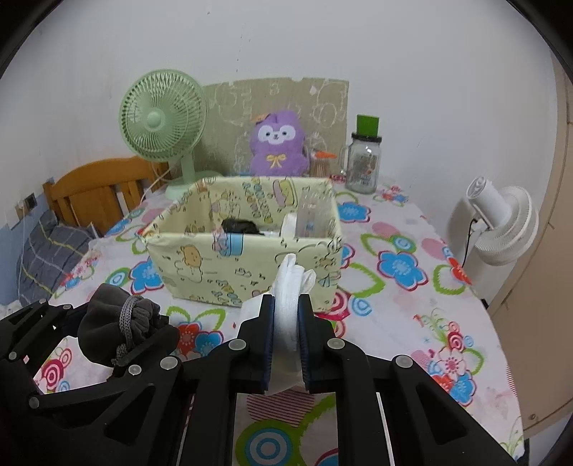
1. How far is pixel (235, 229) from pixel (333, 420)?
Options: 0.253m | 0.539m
0.253m
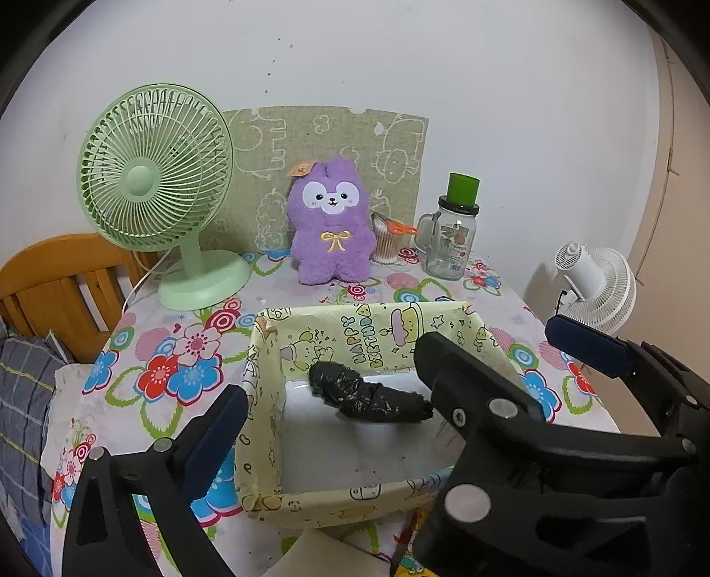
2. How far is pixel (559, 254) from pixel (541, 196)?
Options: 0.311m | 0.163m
0.163m
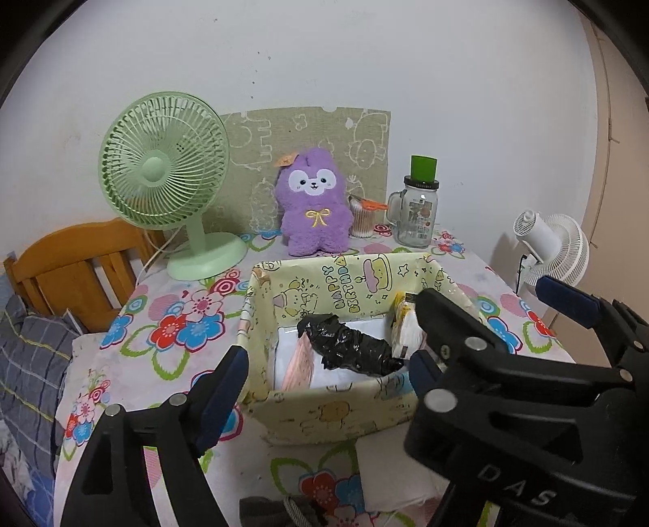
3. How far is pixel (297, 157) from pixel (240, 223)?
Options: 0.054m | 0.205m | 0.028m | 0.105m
0.205m
